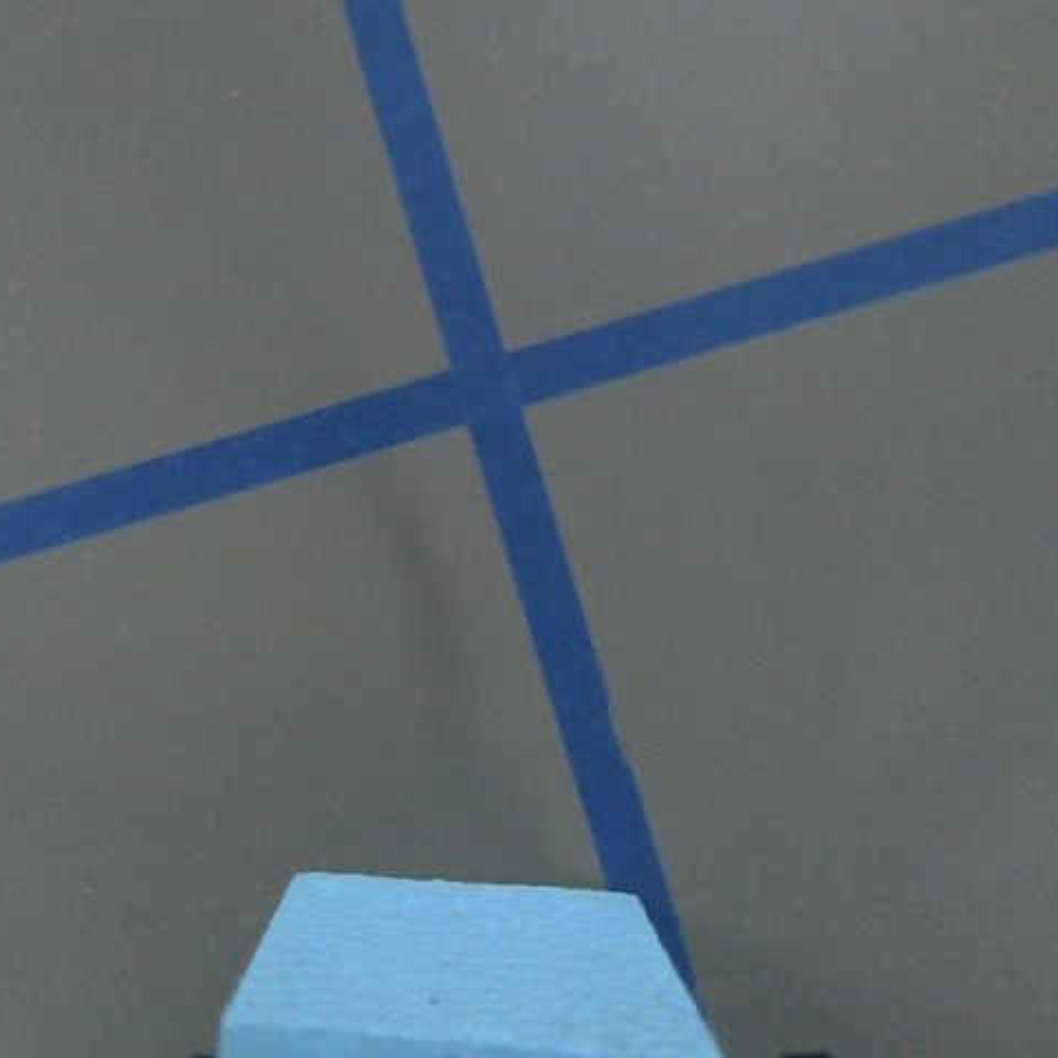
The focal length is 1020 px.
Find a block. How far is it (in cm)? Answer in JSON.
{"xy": [371, 968], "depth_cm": 13.7}
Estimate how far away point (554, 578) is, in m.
0.180
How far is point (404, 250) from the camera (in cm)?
18.1
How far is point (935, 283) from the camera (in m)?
0.181
